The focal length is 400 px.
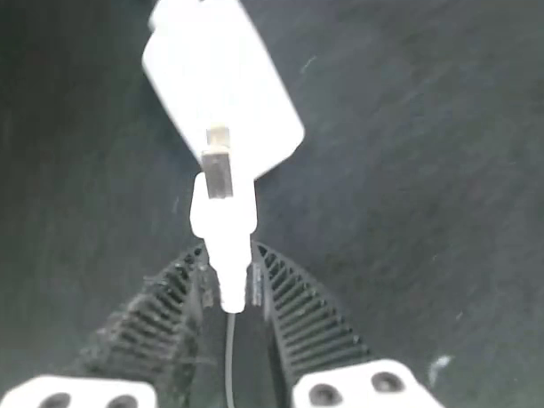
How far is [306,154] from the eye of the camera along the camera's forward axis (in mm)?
150

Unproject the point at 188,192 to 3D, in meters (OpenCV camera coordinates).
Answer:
(-0.030, -0.004, 0.143)

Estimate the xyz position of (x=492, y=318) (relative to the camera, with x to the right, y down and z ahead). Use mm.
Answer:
(100, 52, 188)

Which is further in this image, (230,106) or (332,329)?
(230,106)

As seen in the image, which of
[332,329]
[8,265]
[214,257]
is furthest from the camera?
[8,265]

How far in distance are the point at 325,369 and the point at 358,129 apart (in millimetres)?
97

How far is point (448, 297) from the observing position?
179 mm

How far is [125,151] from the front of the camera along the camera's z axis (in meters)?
0.136

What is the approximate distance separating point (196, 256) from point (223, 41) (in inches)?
2.58

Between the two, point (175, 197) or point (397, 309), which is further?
point (397, 309)

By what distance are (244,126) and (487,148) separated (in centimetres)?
10.4

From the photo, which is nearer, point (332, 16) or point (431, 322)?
point (332, 16)

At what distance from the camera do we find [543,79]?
0.166m

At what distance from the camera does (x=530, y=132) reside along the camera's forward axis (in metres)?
0.170

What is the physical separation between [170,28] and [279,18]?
0.039m

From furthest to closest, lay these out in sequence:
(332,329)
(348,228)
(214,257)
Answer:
(348,228) → (214,257) → (332,329)

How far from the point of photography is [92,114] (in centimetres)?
13.1

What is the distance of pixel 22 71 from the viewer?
0.124m

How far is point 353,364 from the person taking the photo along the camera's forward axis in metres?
0.080

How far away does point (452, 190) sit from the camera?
0.550 ft

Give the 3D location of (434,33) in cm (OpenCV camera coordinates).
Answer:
(6.0, -6.3, 15.0)

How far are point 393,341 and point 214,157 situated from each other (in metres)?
0.128

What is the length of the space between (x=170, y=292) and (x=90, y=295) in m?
0.058
